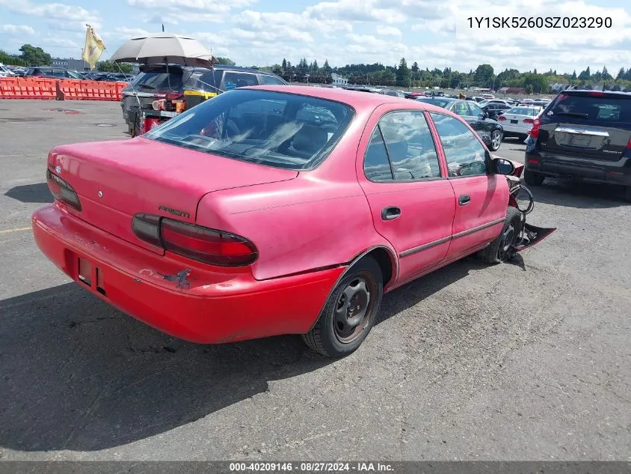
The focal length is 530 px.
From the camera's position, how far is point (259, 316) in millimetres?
2707

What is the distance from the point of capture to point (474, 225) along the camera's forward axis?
4552 millimetres

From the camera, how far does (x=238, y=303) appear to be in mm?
2578

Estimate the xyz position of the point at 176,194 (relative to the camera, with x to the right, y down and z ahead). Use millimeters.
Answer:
(-678, -207, 2582)

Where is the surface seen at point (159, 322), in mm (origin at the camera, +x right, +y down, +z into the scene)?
(-782, 428, 2664)

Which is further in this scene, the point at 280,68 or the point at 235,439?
the point at 280,68

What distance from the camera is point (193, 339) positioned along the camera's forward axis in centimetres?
263

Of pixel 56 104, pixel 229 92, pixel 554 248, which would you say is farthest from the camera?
pixel 56 104

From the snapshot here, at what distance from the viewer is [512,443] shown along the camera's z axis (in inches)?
109

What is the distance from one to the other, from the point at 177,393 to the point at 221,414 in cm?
31

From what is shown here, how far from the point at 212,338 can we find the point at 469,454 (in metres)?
1.41

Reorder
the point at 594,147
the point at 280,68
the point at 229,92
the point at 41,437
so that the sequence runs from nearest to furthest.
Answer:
the point at 41,437
the point at 229,92
the point at 594,147
the point at 280,68

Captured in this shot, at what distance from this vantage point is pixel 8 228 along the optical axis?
552 cm

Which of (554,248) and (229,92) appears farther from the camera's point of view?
(554,248)

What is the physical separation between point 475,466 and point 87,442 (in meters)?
1.87

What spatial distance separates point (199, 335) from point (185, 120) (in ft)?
5.94

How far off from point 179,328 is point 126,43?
8.33 meters

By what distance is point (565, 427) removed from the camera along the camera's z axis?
294 centimetres

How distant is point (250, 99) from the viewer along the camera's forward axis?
3.85m

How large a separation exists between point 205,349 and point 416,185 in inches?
71.7

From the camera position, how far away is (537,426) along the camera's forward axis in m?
2.93

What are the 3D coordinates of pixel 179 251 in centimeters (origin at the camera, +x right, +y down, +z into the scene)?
(-67, 7, 263)

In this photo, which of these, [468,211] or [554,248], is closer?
[468,211]
